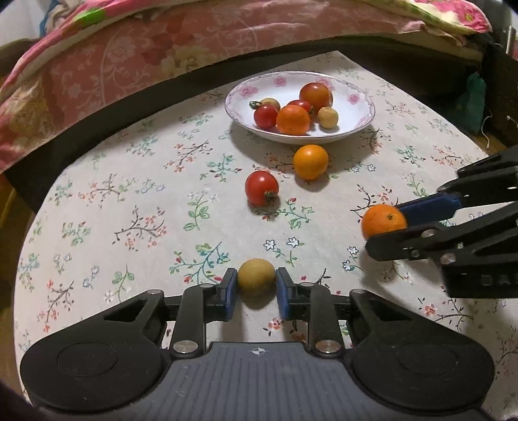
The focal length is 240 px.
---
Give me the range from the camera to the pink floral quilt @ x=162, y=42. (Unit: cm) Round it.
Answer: 26
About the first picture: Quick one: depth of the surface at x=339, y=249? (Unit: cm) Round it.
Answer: 18
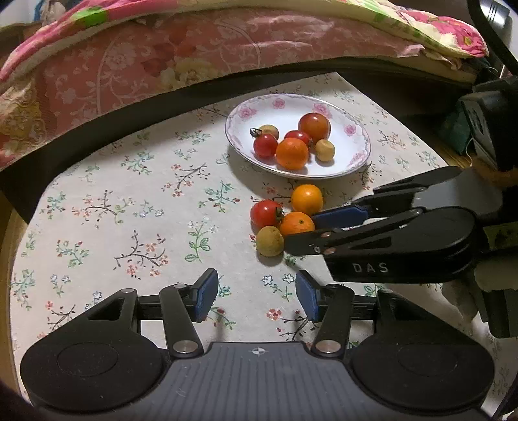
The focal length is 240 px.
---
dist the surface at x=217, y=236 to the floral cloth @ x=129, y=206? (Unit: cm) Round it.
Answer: 11
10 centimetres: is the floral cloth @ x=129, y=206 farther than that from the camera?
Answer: Yes.
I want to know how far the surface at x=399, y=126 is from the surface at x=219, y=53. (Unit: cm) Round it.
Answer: 33
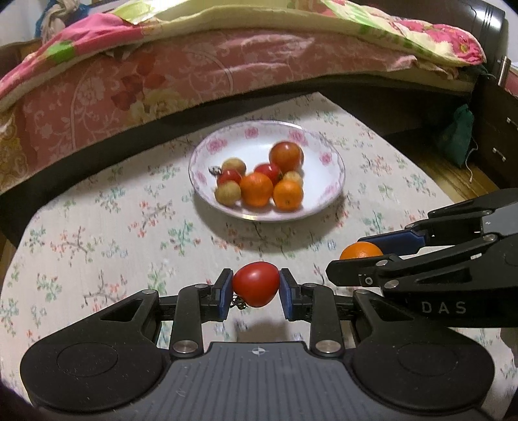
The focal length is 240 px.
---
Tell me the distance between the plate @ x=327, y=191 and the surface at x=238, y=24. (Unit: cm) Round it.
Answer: 29
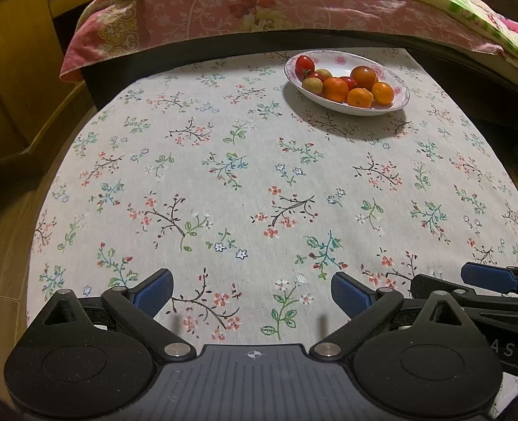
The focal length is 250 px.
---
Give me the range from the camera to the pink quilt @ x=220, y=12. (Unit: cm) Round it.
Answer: 33
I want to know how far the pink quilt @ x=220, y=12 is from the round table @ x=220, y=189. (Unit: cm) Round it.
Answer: 32
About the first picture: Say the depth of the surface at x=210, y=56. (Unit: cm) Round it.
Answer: 30
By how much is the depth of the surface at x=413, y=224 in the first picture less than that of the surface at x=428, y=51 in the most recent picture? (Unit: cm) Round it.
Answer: 24
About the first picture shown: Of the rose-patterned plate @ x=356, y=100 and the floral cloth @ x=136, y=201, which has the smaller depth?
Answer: floral cloth
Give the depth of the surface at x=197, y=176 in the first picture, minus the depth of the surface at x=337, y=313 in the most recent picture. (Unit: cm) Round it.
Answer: 7
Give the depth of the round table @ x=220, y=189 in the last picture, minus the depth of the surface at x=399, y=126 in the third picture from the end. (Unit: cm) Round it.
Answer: -13
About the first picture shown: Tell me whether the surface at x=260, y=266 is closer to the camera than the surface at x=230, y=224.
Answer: Yes.
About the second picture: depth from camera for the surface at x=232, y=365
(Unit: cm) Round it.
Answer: 5
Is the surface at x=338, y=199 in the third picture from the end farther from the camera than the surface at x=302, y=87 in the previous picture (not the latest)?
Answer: No.
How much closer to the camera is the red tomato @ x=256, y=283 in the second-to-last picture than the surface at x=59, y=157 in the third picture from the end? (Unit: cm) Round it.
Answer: 12
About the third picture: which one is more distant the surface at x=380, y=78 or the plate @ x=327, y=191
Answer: surface at x=380, y=78
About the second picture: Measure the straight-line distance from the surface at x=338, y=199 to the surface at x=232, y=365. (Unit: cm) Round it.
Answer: 23
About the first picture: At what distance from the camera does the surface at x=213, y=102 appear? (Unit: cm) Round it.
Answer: 33
